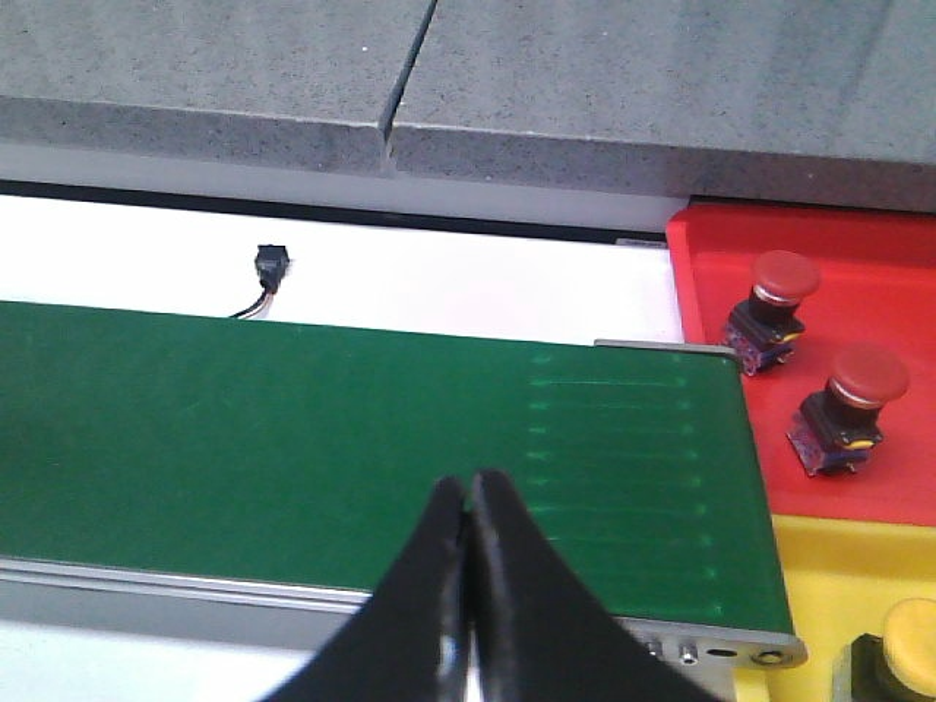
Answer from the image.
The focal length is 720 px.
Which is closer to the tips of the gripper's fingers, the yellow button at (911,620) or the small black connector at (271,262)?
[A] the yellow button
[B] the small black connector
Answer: A
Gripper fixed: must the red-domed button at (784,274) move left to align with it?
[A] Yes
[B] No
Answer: A
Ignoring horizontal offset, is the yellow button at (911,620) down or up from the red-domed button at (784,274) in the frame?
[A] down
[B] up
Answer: A
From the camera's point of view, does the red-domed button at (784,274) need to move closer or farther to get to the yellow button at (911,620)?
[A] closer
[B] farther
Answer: A
